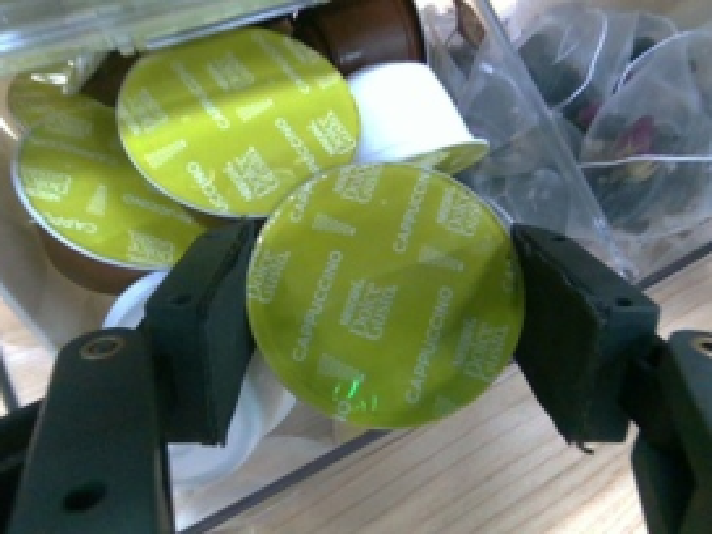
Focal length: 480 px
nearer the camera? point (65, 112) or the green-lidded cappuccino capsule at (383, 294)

Looks like the green-lidded cappuccino capsule at (383, 294).

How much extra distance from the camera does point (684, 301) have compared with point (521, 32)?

Point (684, 301) is 1.1 inches farther back.

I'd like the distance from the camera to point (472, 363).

Estimated at 3.3 inches.

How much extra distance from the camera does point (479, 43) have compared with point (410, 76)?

The gap is 1.2 inches.

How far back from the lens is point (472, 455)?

Somewhere near 6.5 inches.

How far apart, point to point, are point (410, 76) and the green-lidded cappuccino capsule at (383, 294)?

roughly 2.8 inches

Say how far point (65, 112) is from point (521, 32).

approx 6.0 inches

